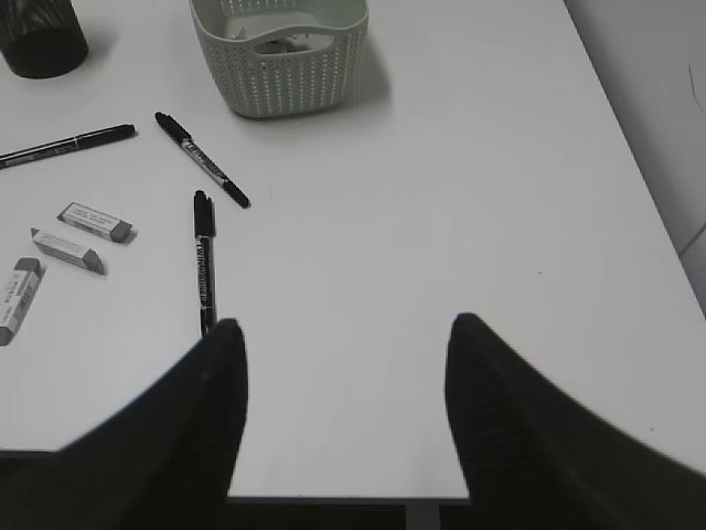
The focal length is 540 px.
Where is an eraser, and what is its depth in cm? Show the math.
Location: (77, 254)
Endpoints: (32, 238), (103, 264)
Apparent span = √((103 − 32)² + (264 − 238)²) = 76 px
Physical span ≈ 5.6 cm
Distance = focal length × physical span / apparent span = 540 × 5.6 / 76 = 39.8 cm
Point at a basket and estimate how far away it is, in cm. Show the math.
Location: (282, 57)
Endpoints: (205, 59), (360, 59)
Apparent span = 360 − 205 = 155 px
Physical span ≈ 13.4 cm
Distance = focal length × physical span / apparent span = 540 × 13.4 / 155 = 46.7 cm
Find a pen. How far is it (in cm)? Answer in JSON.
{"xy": [182, 138], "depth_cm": 48.5}
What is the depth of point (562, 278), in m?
0.416
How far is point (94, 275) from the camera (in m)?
0.405
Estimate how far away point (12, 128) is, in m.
0.497
